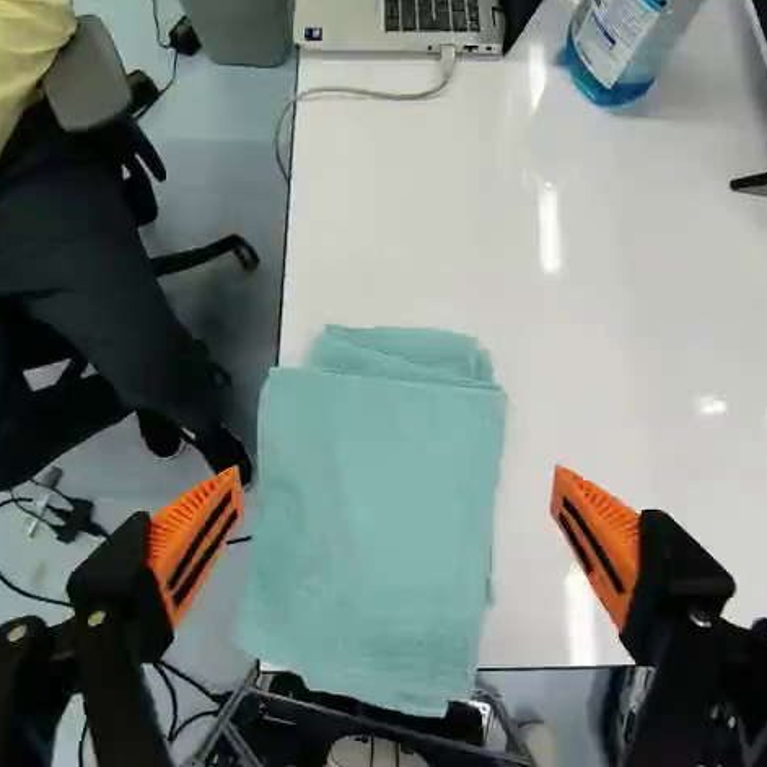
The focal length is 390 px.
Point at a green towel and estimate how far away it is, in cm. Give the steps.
Position in the image: (375, 515)
Endpoints: (354, 695), (391, 327)
Size in the image = sqrt((391 - 354)**2 + (695 - 327)**2) = 370 px
Real size ~ 27.9 cm
Distance from the camera = focal length * real size / size in the image = 390 * 27.9 / 370 = 29.4 cm
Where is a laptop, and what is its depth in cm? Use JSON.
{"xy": [424, 10], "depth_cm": 41.1}
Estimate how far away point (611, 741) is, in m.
0.926
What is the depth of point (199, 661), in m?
0.966
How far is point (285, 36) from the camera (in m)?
1.239
